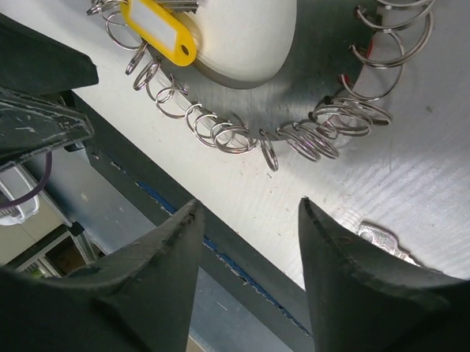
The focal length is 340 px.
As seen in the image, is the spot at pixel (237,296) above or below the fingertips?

Below.

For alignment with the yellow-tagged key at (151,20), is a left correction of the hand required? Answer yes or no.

Yes.

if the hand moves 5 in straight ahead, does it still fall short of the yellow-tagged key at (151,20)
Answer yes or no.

No.

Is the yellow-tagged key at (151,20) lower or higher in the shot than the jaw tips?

Higher.

